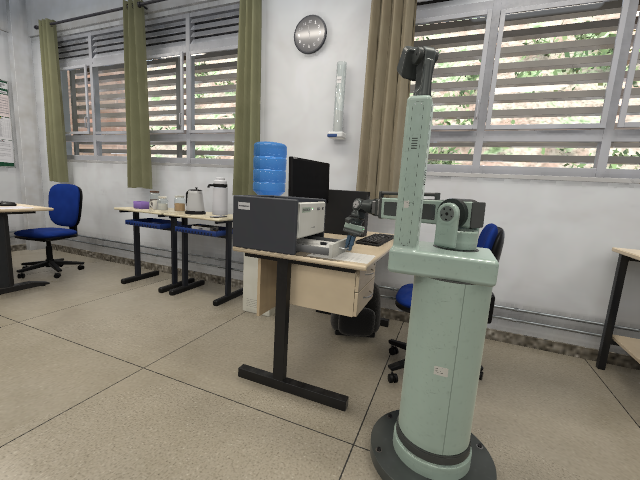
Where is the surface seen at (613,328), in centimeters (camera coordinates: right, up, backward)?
(187.3, -56.5, -204.6)

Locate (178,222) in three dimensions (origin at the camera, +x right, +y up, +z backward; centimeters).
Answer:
(-143.7, 17.8, -325.6)

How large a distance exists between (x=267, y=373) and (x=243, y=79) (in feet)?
8.18

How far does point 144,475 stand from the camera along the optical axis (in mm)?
1162

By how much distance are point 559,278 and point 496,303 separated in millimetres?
439

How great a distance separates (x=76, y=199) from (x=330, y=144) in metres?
2.82

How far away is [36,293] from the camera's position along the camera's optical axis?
2834mm

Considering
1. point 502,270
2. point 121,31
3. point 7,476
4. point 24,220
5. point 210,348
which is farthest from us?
point 24,220

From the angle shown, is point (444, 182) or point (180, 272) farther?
point (180, 272)

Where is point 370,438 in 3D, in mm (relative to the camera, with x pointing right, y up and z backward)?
(220, -866, -1399)

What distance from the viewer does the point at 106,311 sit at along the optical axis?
2.54 meters

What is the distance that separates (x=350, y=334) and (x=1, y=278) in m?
2.98

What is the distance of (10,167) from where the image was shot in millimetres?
4127

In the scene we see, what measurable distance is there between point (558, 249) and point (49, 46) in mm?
5595

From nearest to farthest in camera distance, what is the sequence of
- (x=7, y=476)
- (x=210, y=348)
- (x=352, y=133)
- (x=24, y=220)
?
(x=7, y=476), (x=210, y=348), (x=352, y=133), (x=24, y=220)

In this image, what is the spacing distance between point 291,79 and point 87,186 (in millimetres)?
3039

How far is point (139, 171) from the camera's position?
11.533ft

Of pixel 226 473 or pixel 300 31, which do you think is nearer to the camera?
pixel 226 473

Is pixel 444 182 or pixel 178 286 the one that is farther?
pixel 178 286

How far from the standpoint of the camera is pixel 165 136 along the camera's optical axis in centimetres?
349.2

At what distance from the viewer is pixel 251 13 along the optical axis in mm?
2776

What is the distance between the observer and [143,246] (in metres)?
3.75

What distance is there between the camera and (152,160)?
360.8cm
